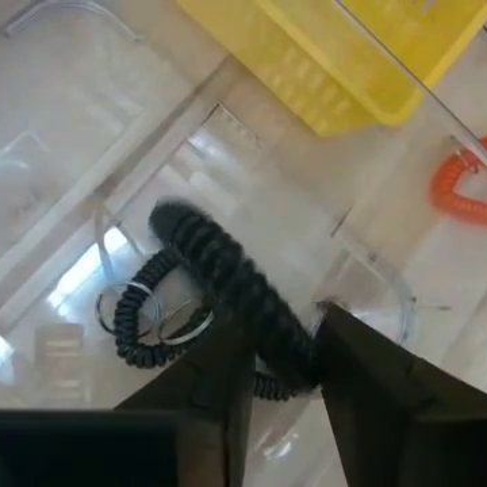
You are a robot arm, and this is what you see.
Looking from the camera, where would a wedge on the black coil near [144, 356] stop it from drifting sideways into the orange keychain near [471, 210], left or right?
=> Right
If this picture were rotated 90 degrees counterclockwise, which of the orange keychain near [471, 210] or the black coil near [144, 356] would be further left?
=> The orange keychain
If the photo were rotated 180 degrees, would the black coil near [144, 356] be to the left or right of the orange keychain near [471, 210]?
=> Right
